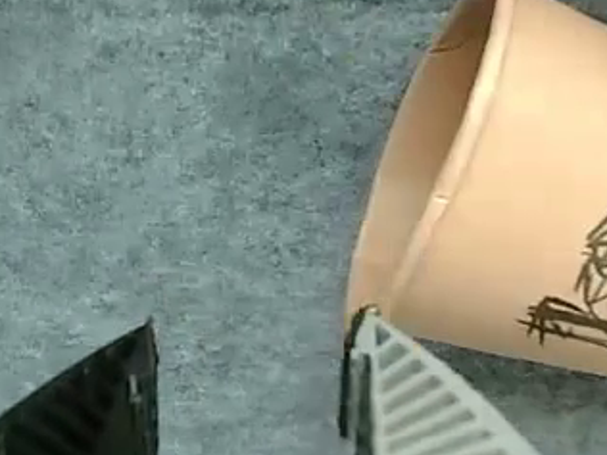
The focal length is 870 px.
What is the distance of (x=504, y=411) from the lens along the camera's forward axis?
224 millimetres

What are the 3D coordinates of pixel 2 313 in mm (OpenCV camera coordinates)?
(-82, 24, 229)

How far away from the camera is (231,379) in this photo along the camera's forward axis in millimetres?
228

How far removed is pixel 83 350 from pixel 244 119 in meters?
0.077

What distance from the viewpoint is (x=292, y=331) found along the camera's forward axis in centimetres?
22.3

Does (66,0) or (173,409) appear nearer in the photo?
(66,0)

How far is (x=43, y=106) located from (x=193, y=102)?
3.9 centimetres

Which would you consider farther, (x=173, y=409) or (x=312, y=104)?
(x=173, y=409)

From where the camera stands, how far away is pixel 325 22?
20.4 centimetres

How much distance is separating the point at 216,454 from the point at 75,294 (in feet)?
0.188

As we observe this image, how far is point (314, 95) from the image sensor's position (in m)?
0.209

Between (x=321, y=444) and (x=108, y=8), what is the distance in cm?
12.4

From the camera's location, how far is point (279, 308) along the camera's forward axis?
0.222m

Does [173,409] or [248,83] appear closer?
[248,83]

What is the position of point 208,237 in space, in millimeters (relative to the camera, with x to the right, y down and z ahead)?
(-24, 2, 219)

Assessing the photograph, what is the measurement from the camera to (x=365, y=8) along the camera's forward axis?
20.3 centimetres

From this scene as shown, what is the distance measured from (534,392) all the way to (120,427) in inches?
5.27

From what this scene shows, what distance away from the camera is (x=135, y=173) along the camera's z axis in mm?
217

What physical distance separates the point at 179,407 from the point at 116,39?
98mm

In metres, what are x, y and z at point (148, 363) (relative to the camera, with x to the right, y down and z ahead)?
(-0.023, 0.020, 0.128)

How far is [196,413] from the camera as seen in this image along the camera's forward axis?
0.231 m
